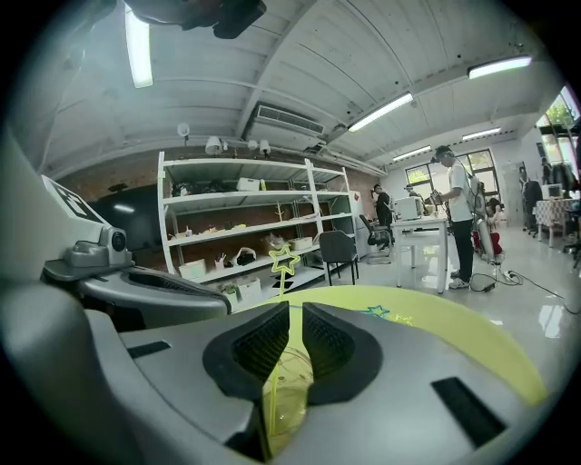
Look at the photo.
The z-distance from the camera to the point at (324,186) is 331cm.
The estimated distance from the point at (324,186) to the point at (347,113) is 174cm.
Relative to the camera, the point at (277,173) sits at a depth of 227cm.
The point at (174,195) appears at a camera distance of 129cm.
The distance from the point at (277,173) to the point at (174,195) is 160cm.
